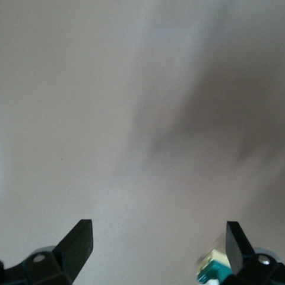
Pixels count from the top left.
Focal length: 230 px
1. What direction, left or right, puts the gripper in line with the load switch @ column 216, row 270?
right
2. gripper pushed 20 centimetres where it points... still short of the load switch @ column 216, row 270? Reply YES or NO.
NO
